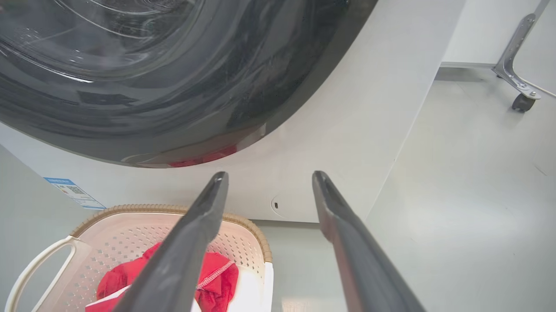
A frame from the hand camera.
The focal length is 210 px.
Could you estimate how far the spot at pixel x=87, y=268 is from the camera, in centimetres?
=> 31.3 centimetres.
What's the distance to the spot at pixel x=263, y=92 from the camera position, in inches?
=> 7.0 inches.
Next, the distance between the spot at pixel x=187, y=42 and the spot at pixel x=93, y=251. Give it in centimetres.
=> 33.9 centimetres.
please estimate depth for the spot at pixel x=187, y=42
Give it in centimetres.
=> 16.7 centimetres.
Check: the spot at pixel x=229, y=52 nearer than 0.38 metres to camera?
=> Yes.
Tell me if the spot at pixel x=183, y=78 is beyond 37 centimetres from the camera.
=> No.
